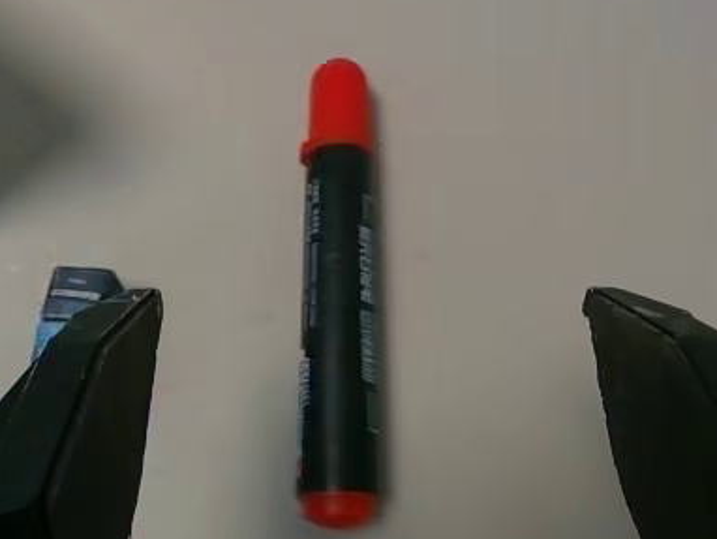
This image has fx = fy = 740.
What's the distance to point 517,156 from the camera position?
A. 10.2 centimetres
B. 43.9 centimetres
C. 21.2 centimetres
C. 21.2 centimetres
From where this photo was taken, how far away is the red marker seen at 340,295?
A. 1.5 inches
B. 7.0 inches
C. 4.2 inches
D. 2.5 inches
B. 7.0 inches
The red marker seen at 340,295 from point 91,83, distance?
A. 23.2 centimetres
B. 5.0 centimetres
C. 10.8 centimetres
C. 10.8 centimetres
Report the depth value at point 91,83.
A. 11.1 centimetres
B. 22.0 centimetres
B. 22.0 centimetres
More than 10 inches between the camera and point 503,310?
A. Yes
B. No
B. No
